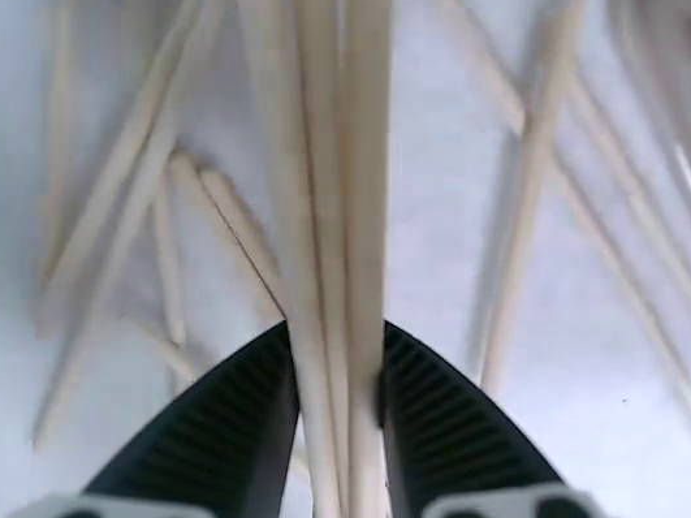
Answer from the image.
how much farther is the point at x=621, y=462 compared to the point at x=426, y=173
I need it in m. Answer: 0.046 m.
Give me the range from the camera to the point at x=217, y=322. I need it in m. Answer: 0.190 m.
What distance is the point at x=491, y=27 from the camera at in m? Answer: 0.141 m.
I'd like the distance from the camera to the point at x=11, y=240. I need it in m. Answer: 0.181 m.
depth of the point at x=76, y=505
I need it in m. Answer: 0.078 m.
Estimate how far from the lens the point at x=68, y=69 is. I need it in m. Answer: 0.154 m.
